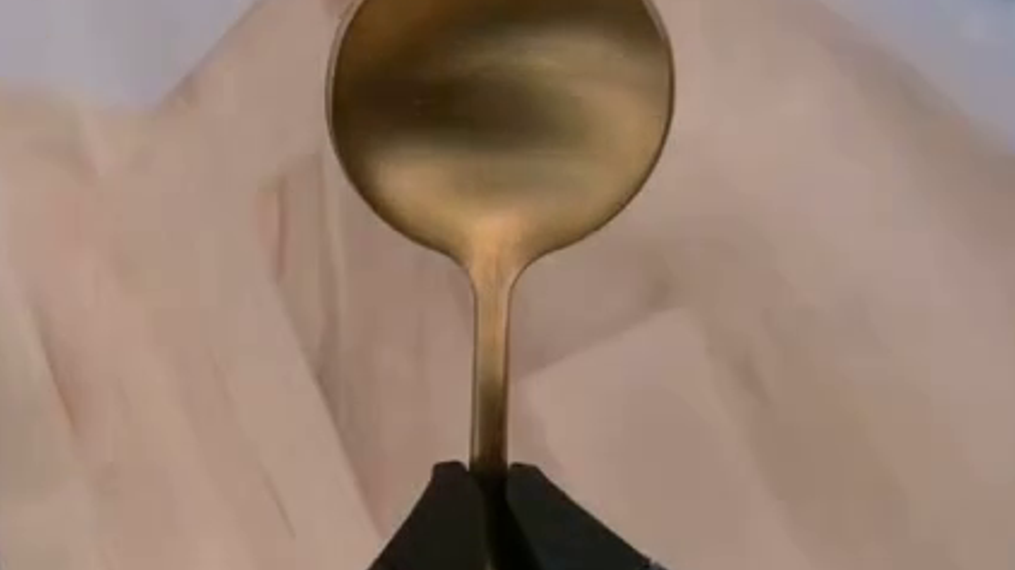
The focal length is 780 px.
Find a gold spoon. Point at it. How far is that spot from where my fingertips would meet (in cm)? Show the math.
Where the fingertips would meet: at (505, 493), depth ≈ 10.9 cm
Gold spoon: at (503, 78), depth ≈ 9.8 cm
Ahead = object depth − fingertip depth = 9.8 − 10.9 = -1.1 cm
Right of the fingertips ≈ -0.1 cm
Down from the fingertips ≈ -5.4 cm
Straight-line distance = √(ahead² + right² + down²) = √((-1.1)² + (-0.1)² + (-5.4)²) = 5.5 cm
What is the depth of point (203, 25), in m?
0.222
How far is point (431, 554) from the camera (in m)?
0.076
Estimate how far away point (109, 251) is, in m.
0.244
